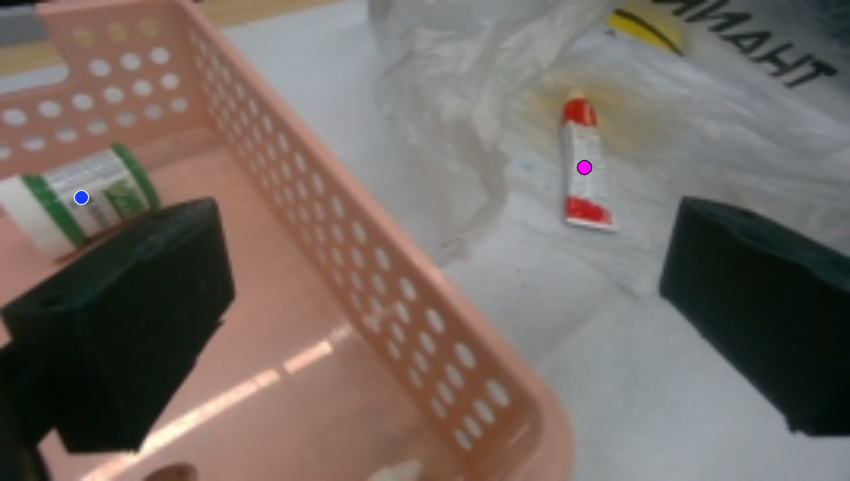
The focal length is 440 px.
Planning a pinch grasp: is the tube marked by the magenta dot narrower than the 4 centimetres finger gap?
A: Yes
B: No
A
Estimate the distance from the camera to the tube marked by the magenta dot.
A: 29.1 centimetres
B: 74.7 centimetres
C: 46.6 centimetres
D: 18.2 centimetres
A
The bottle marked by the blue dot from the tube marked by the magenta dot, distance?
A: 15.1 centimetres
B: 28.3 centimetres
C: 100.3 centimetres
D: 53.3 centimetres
B
